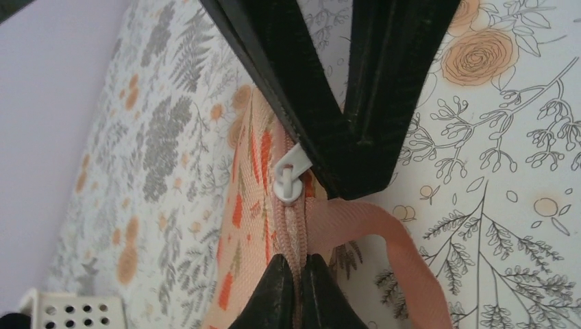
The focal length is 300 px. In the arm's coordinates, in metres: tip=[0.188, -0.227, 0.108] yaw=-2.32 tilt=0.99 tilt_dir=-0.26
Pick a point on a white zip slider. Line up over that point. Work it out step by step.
White zip slider: at (288, 184)
Going straight down, the gripper lands at: (396, 276)
Error right in the image: about 0.009 m (measured parallel to the ground, though from here the point appears left of the landing spot)
Error up in the image: about 0.023 m
Image right, in the arm's axes = (cos(yaw), sin(yaw)) = (cos(-2.32), sin(-2.32)) = (-0.681, -0.732)
Image up, in the arm's axes = (-sin(yaw), cos(yaw)) = (0.732, -0.681)
Move = error right * image right + error up * image up = 0.009 * (-0.681, -0.732) + 0.023 * (0.732, -0.681) = (0.011, -0.022) m
Target = tip + move = (0.188, -0.227) + (0.011, -0.022) = (0.199, -0.249) m
Length of the move = sqrt(0.011^2 + (-0.022)^2) = 0.025 m
Already lined up (within 0.02 m)? 0.025 >= 0.02, so no
